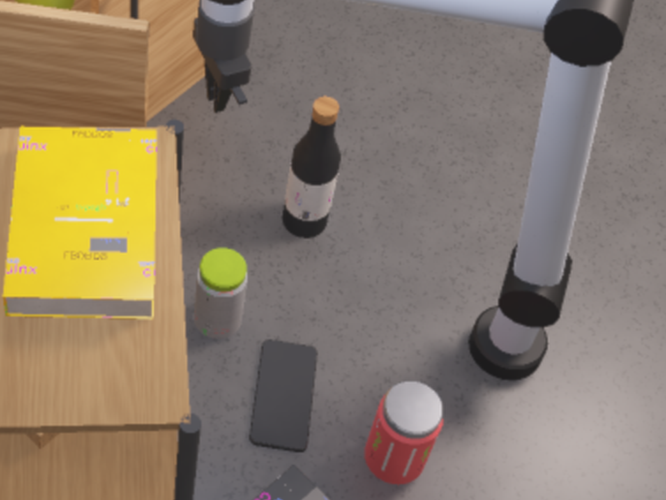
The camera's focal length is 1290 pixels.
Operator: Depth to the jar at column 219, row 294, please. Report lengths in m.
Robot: 1.51 meters or so.
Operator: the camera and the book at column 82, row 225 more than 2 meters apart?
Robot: no
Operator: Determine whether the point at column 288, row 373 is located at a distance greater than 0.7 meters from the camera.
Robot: yes
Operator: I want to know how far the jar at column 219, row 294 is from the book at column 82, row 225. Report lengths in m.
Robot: Just about 0.41 meters.
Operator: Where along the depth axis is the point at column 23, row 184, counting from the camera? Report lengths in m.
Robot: It's roughly 1.13 meters from the lens.
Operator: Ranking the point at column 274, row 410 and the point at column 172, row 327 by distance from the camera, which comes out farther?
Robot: It's the point at column 274, row 410.
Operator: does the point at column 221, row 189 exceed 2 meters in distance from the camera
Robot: no
